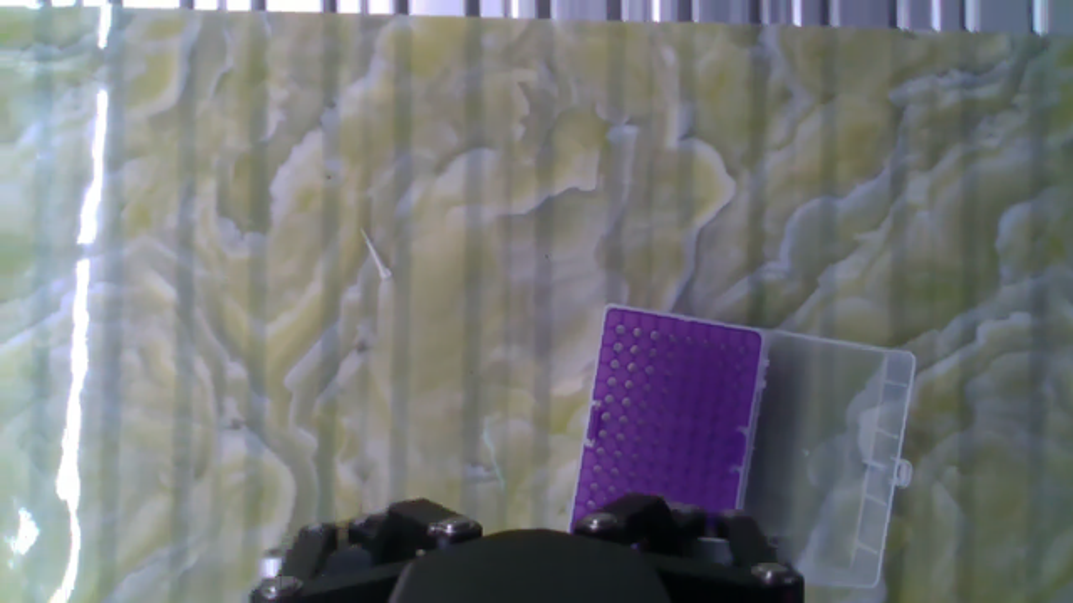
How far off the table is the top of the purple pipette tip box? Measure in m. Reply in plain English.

Measured up from the table, the highest point of the purple pipette tip box is at 0.046 meters.

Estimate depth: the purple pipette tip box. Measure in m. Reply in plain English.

Seen from the camera, the purple pipette tip box lies at a depth of 0.378 meters.

